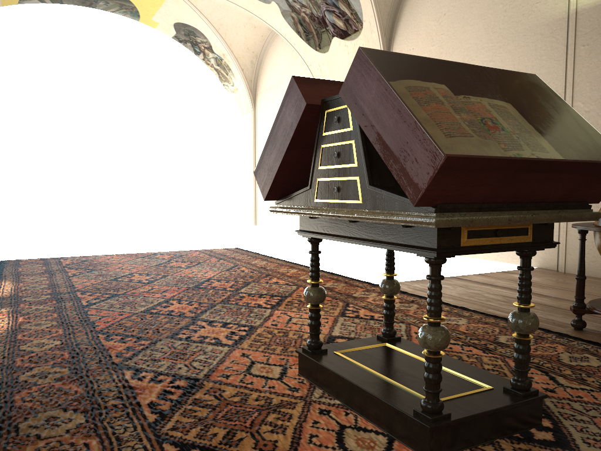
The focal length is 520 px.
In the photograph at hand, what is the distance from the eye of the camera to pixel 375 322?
5.02 meters

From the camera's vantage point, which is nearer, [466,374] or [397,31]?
[466,374]

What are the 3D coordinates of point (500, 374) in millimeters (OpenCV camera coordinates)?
(1389, 963, 3607)

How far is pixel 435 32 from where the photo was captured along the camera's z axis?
1074 cm

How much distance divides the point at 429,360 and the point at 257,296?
3.94 m

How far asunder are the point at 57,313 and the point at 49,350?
4.40 feet

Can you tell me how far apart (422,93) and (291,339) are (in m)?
2.69

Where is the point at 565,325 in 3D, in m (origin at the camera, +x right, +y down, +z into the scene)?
(2.55, 0.86, 5.02)

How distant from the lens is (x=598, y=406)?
307 centimetres

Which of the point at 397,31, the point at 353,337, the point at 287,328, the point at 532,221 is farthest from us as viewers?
the point at 397,31

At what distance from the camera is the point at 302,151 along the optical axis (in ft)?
10.6

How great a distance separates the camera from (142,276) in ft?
25.5

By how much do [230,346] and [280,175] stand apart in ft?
5.43

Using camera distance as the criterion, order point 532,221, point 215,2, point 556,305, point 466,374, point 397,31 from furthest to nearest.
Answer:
point 215,2 > point 397,31 > point 556,305 > point 466,374 > point 532,221

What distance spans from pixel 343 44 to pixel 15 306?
1012cm

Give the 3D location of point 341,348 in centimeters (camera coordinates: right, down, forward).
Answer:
(28, 78, 362)

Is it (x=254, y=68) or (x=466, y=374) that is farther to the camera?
(x=254, y=68)

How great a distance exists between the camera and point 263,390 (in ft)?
10.9

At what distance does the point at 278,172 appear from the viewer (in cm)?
331

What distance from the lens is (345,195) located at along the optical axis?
2.78m

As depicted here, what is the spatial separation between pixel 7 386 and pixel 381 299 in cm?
394

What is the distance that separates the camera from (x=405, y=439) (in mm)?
2595
